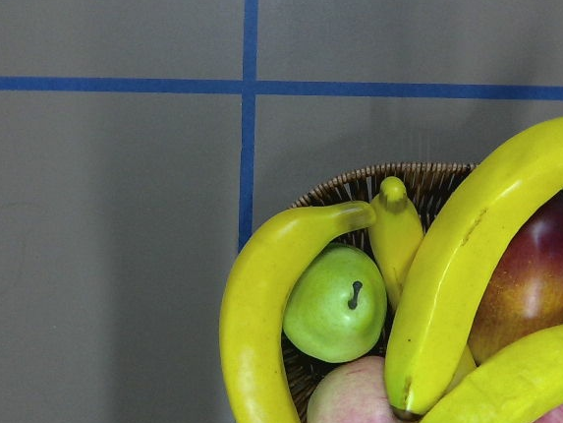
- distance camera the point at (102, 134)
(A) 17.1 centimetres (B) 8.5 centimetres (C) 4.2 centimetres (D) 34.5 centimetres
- D
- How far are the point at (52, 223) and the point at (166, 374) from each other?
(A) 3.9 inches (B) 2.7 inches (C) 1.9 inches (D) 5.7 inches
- D
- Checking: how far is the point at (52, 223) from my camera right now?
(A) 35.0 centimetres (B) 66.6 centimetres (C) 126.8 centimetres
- A
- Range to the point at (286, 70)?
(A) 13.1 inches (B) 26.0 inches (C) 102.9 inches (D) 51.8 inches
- A
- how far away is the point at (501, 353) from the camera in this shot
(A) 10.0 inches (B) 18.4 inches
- A
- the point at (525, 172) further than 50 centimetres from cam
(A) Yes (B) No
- B
